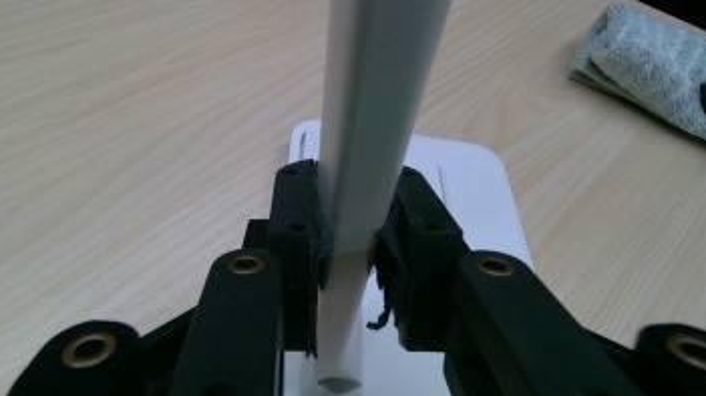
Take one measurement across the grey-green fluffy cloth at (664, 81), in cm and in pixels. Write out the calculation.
Actual size ≈ 5.9 cm
Endpoints: (651, 110), (688, 30)
Apparent size = sqrt((688 - 651)^2 + (110 - 30)^2) = 88 px
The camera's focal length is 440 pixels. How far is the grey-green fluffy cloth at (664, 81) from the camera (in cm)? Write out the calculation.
Distance from the camera = focal length * actual size / apparent size = 440 * 5.9 / 88 = 29.5 cm
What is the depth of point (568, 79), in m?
0.33
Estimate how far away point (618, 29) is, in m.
0.29
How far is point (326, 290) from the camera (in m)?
0.09
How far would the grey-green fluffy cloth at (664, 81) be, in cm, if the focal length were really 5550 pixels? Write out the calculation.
Distance from the camera = focal length * actual size / apparent size = 5550 * 5.9 / 88 = 372.1 cm
